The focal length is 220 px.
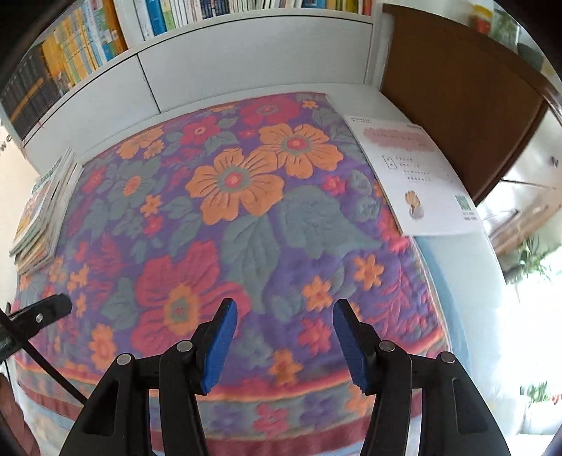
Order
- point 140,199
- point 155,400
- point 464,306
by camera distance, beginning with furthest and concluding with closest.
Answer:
point 140,199 → point 464,306 → point 155,400

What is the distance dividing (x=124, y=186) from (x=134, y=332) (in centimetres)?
21.0

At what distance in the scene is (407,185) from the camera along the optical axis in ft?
0.729

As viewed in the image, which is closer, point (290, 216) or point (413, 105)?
point (290, 216)

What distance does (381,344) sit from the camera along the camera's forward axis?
0.241 feet

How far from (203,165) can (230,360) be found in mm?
221

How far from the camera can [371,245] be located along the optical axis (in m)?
0.189

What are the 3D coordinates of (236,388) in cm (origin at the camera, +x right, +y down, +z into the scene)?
(-3.6, 11.1, 14.1)

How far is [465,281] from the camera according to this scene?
173 millimetres

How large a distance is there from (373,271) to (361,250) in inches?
0.88

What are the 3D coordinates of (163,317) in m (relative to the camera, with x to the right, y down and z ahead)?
(-0.108, 0.063, 0.167)

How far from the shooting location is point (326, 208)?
20.8 centimetres

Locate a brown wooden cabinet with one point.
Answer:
(457, 91)

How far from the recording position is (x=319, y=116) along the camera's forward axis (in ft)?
0.926

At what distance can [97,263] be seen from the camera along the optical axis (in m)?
0.194

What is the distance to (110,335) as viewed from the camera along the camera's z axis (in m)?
0.157

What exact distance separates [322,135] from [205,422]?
344 millimetres

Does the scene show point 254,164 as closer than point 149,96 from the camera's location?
Yes
